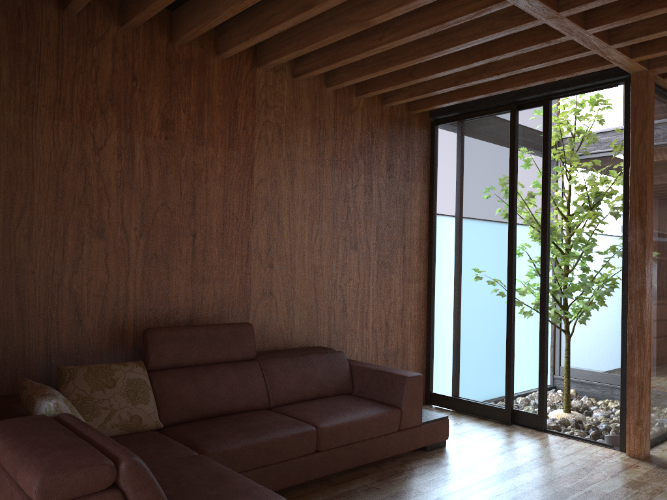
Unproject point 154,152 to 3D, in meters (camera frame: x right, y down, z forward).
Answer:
(-1.01, -0.54, 3.10)

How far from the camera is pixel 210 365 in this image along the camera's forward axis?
3.03m

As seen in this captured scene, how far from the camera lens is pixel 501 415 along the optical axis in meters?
4.11

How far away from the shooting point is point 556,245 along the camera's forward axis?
4806mm

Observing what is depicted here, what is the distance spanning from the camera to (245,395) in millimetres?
3049

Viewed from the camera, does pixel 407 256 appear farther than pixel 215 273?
Yes

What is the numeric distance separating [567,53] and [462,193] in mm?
1404

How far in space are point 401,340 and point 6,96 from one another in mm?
3010

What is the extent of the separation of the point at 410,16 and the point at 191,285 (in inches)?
73.5

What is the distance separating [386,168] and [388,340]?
1291 millimetres

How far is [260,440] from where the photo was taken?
2.62m

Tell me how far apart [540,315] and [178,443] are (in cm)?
255

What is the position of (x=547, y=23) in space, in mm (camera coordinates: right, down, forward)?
(991, -1116, 2799)

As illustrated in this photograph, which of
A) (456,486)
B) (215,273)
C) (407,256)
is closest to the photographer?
(456,486)

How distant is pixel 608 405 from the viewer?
17.2 feet

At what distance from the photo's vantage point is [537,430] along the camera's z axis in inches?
155

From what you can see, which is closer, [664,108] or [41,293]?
[41,293]

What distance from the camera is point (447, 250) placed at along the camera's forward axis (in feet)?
14.8

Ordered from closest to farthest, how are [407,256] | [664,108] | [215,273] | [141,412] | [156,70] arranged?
[141,412] → [156,70] → [215,273] → [664,108] → [407,256]

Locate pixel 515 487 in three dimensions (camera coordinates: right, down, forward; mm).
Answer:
(868, 1177, 2903)

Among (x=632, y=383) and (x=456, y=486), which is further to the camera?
(x=632, y=383)

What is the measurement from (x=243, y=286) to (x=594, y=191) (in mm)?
2902

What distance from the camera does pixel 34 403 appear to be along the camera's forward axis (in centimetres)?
210
